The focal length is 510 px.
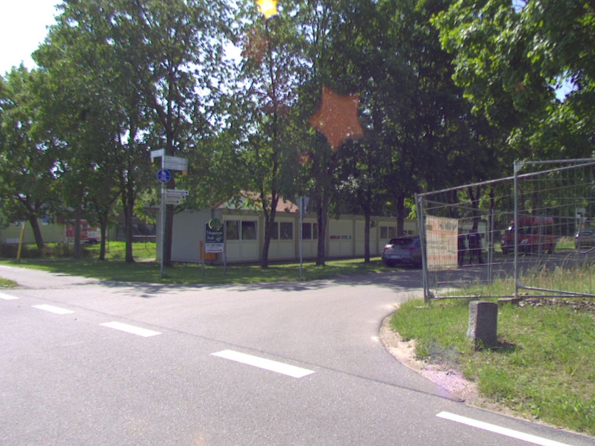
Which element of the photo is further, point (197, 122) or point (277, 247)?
point (277, 247)

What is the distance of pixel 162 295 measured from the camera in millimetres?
12090

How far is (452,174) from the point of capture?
81.2 ft

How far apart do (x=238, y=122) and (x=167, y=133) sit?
4.30 m

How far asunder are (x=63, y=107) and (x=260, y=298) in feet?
56.5

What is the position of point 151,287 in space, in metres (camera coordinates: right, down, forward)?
(-4.08, 1.75, 14.54)

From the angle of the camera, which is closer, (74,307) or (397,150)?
(74,307)

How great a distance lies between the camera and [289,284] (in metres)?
15.0

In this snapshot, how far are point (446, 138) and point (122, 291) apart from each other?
70.0 feet

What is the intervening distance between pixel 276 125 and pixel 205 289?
887 cm

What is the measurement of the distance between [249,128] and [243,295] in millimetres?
12860

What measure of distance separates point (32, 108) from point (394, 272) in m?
21.6

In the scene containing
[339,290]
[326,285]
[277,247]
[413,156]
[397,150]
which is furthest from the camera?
[277,247]

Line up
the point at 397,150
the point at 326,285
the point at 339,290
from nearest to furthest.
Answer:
the point at 339,290 < the point at 326,285 < the point at 397,150

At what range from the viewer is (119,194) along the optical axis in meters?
29.8

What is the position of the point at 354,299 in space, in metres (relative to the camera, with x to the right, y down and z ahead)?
(1.24, 1.62, 10.91)

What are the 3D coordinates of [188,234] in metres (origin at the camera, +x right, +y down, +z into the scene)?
(-6.06, 0.66, 28.98)

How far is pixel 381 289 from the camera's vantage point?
13284 millimetres

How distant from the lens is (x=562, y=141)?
43.3 ft

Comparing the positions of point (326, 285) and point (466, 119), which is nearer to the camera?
point (326, 285)

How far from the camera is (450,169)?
2626 cm

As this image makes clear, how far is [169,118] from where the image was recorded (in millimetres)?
25131

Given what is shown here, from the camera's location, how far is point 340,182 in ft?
84.6
